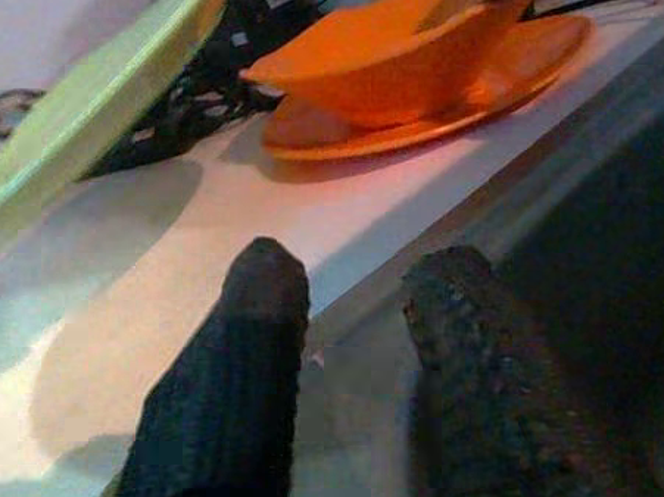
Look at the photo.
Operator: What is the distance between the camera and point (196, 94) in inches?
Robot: ~22.4 inches.
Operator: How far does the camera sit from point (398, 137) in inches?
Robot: ~12.7 inches.
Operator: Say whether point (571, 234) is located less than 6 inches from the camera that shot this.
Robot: No.
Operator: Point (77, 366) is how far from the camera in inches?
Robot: ~9.9 inches.
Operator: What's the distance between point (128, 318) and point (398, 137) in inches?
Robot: ~6.7 inches.
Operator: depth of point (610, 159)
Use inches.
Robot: ~10.1 inches.
